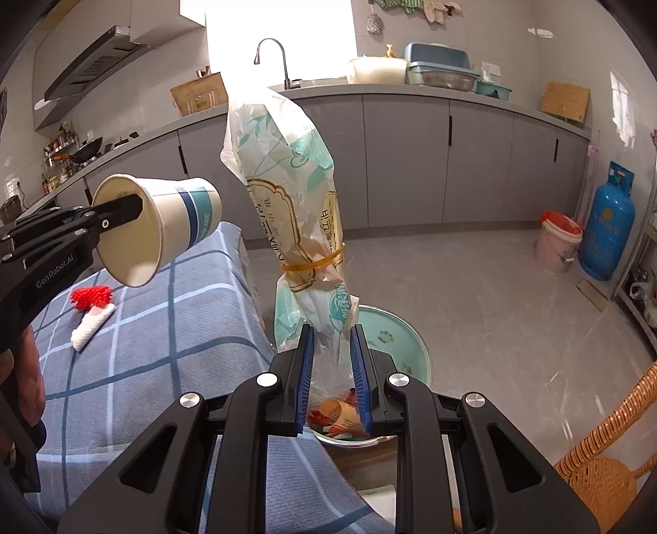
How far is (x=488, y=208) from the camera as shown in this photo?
118.7 cm

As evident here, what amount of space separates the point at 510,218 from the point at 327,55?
1.486m

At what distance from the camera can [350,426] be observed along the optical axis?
33.0 centimetres

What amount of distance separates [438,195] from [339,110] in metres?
0.633

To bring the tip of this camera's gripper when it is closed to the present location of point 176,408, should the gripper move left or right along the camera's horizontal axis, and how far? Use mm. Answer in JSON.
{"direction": "left", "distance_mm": 45}

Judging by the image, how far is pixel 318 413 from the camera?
14.33 inches

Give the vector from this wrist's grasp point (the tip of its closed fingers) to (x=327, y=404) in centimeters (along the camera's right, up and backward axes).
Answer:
(-0.3, -17.6, -23.3)

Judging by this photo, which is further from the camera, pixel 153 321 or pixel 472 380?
pixel 472 380

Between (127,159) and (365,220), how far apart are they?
132.9cm

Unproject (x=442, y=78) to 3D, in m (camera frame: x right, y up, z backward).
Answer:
(0.539, 0.910, -0.859)

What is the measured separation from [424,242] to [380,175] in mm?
418

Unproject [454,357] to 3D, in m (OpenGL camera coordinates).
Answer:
(0.407, -0.283, -0.719)

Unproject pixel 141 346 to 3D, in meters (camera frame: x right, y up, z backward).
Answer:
(-0.236, -0.096, -0.243)

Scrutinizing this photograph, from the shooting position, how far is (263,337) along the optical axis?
32.7 centimetres

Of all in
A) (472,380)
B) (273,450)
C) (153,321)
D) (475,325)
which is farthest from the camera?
(475,325)

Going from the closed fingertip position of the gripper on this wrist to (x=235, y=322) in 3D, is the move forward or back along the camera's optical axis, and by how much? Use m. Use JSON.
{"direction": "forward", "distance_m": 0.150}

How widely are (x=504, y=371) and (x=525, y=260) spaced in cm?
73.5

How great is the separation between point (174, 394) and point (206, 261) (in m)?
0.240

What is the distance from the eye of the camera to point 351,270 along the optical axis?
112.4 centimetres

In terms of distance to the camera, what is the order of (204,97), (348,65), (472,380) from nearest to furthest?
(472,380) < (348,65) < (204,97)

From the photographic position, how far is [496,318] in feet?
2.649

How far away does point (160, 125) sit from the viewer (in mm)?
1285

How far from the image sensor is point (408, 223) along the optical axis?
1.247 m

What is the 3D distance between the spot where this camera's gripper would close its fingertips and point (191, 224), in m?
0.108

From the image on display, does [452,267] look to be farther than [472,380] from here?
Yes

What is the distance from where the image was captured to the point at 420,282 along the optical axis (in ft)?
3.336

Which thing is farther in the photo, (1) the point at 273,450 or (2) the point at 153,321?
(2) the point at 153,321
